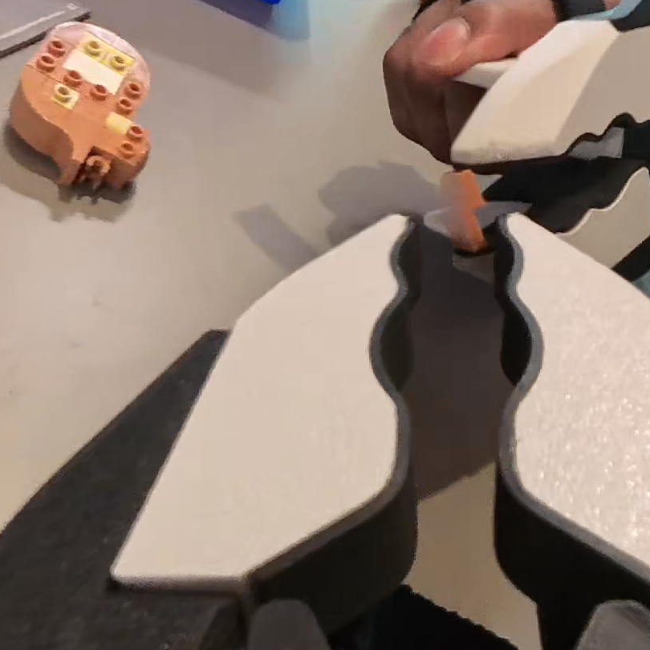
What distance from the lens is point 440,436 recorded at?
0.229 metres

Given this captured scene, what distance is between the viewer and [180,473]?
79mm

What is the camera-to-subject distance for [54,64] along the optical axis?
8.63 inches

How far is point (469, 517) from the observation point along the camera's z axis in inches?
8.41

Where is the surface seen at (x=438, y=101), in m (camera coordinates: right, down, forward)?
(0.041, -0.077, 0.213)

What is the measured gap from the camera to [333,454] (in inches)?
3.05

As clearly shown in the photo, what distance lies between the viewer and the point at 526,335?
0.295 feet

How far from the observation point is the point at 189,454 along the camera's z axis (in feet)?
0.266

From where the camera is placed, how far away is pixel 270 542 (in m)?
0.070

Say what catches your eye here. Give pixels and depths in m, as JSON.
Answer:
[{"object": "brown lego build", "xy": [78, 103], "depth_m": 0.221}]
